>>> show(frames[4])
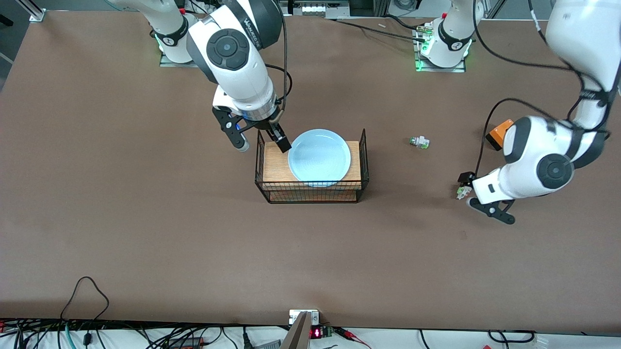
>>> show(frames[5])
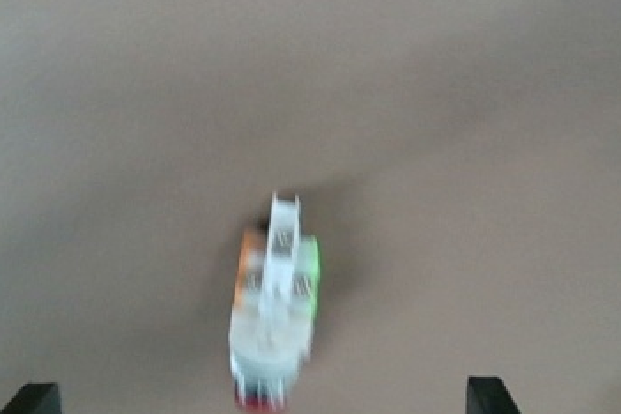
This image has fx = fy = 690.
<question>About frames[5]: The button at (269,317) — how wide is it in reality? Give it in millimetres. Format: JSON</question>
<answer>{"value_mm": 32}</answer>
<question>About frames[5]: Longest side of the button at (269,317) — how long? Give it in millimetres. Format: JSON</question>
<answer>{"value_mm": 87}</answer>
